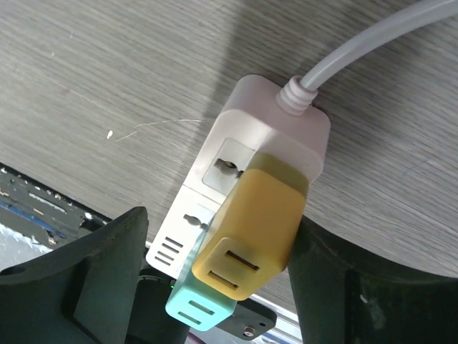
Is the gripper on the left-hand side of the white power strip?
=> yes
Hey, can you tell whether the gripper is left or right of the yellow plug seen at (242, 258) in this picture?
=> left
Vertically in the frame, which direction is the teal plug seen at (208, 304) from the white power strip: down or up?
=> down
